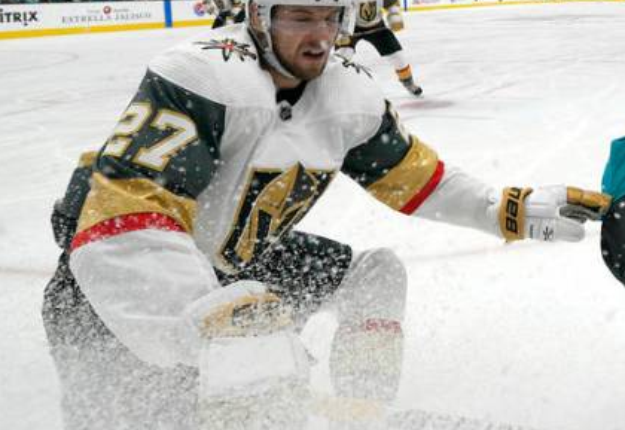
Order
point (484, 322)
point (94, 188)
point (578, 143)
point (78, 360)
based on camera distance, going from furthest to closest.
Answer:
1. point (578, 143)
2. point (484, 322)
3. point (78, 360)
4. point (94, 188)

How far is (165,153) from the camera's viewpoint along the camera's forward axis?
63.4 inches

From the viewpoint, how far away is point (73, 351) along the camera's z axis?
1.86 metres

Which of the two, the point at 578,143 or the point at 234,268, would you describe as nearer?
the point at 234,268

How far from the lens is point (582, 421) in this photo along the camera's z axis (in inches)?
79.7

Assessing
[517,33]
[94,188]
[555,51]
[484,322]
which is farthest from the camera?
[517,33]

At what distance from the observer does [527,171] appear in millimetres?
4811

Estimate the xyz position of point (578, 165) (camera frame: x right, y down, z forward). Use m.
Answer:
(1.50, -0.28, 4.90)

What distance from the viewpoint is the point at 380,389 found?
1.92m

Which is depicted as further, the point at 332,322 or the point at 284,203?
the point at 332,322

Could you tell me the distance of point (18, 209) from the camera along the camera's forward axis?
14.6 ft

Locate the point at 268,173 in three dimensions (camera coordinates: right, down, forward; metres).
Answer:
(-0.08, -0.08, 1.81)

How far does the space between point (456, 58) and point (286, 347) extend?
35.8 feet

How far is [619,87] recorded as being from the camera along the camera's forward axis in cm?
811

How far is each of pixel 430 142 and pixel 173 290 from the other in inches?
175

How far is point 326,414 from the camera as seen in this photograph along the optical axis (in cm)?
185

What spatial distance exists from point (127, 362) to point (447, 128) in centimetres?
476

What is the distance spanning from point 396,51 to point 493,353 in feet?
20.4

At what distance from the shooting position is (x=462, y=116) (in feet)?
22.4

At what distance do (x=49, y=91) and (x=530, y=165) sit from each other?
5.45 m

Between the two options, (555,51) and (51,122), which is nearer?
(51,122)

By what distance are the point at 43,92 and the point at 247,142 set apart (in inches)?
294

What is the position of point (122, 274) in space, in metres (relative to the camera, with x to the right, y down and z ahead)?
(-0.29, 0.09, 1.50)
